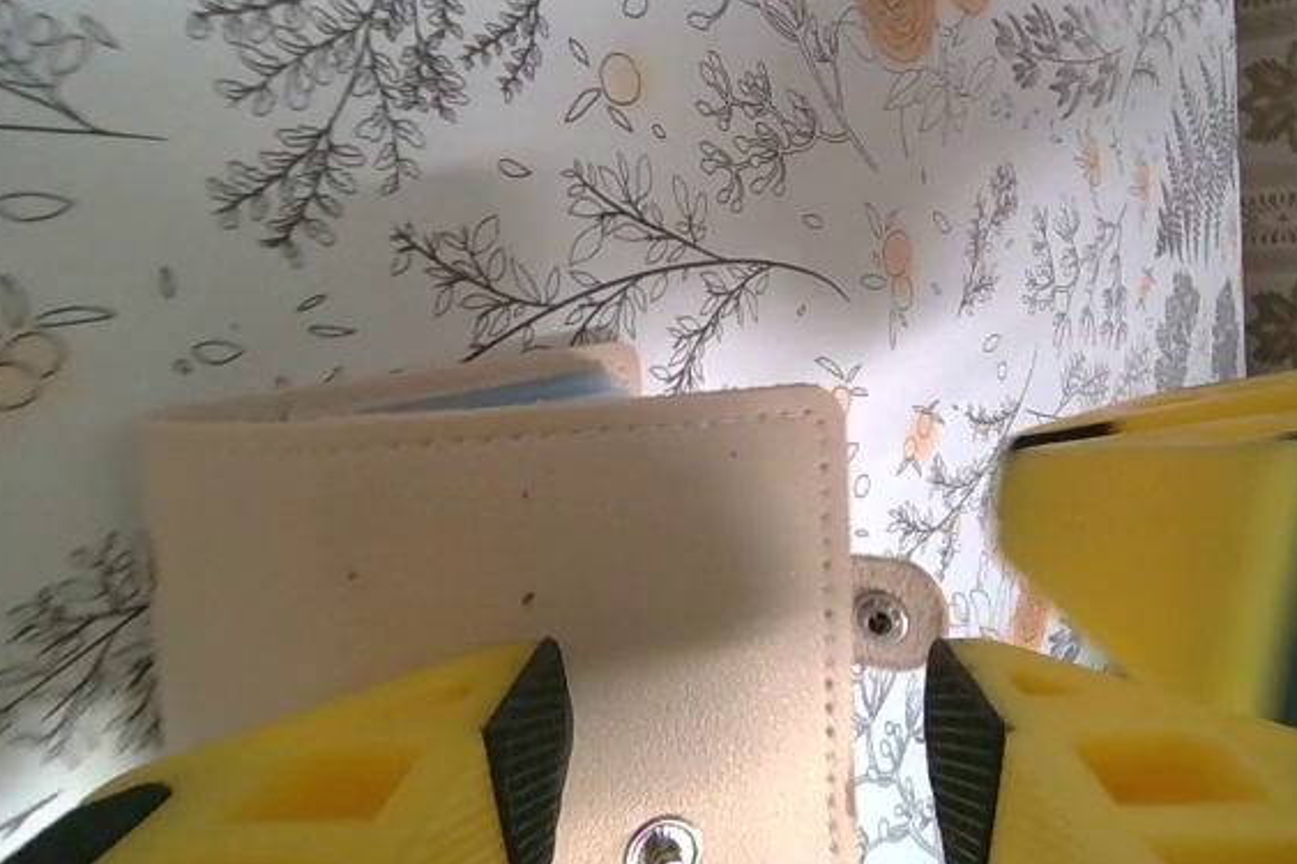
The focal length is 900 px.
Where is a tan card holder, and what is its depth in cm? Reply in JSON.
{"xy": [355, 535], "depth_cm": 9.8}
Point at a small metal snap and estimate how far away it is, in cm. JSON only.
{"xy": [662, 858], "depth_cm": 11.2}
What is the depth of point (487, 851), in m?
0.068
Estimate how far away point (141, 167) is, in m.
0.100
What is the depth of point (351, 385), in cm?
11.9
